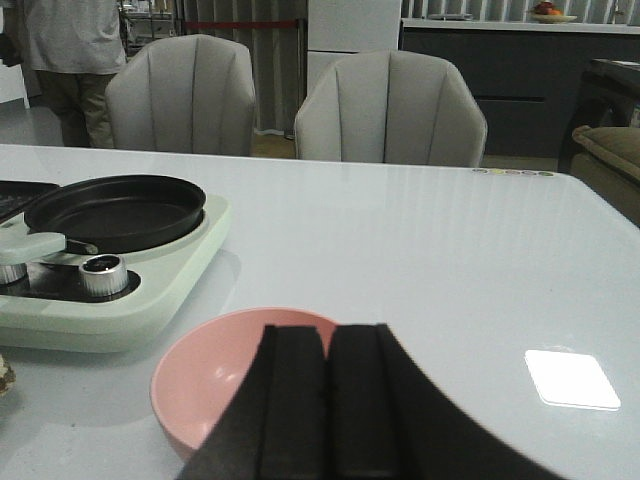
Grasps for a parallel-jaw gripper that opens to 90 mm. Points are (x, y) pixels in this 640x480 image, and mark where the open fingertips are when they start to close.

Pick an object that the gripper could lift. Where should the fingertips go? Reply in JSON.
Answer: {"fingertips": [[66, 288], [142, 275]]}

